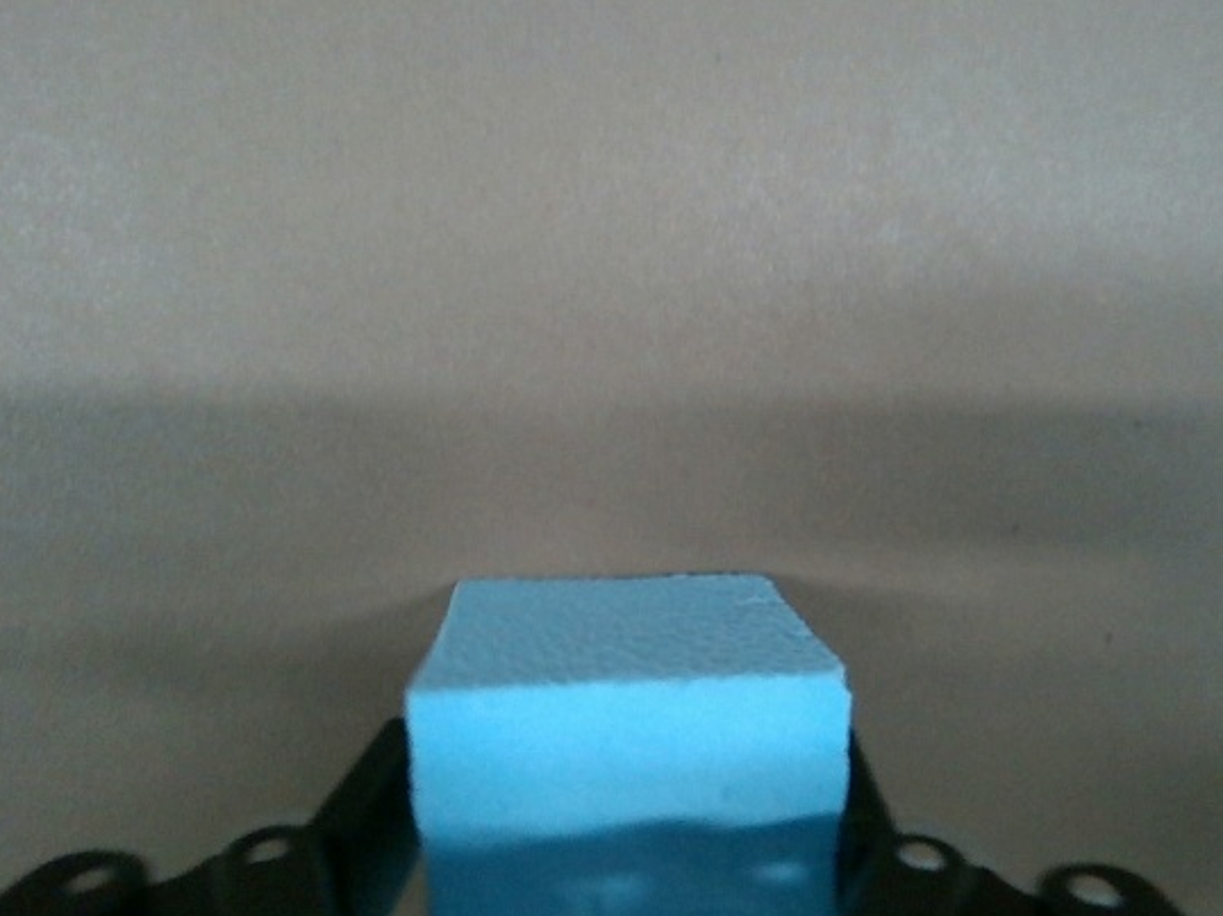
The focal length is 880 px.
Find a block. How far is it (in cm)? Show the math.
Pixel: (630, 742)
Endpoints: (412, 786), (846, 786)
Size in pixels = 846 - 412 = 434 px
Real size ≈ 6.1 cm
Depth = focal length * real size / size in pixels = 880 * 6.1 / 434 = 12.4 cm
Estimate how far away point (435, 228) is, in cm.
16.5
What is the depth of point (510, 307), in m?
0.169
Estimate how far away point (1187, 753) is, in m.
0.205
